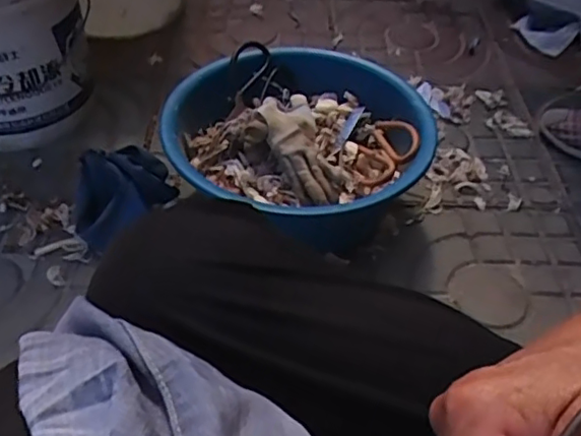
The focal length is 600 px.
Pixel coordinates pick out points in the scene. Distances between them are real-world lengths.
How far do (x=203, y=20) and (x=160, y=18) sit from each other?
0.258ft

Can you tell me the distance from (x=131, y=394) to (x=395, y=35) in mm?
916

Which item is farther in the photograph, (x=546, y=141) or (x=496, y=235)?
(x=546, y=141)

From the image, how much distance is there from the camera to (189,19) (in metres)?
1.095

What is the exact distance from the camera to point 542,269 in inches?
29.08

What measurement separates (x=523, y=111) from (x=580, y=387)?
77.5cm

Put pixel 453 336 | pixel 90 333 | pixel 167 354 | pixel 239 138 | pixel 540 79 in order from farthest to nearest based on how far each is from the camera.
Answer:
pixel 540 79, pixel 239 138, pixel 453 336, pixel 90 333, pixel 167 354

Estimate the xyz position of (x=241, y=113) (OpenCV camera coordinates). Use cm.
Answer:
(-6.4, -13.6, 78.0)

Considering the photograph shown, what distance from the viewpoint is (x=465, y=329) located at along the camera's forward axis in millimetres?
327

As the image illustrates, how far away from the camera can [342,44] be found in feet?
3.377

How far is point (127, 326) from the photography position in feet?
0.871

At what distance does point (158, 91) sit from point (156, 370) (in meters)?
0.804

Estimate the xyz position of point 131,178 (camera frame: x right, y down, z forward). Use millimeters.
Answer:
(-194, -48, 731)

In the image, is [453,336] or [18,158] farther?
[18,158]

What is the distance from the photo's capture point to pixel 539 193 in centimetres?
82.0

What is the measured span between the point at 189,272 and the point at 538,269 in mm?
577

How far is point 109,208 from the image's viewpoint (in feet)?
2.432

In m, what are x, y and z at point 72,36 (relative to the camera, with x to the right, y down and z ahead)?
(-0.302, -0.252, 0.830)

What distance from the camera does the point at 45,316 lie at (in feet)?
2.286

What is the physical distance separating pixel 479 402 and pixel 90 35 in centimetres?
100.3

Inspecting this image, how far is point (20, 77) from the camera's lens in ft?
2.598

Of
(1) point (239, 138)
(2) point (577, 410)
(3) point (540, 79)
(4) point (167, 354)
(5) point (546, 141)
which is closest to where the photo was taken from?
(2) point (577, 410)

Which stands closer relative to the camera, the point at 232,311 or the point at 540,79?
the point at 232,311
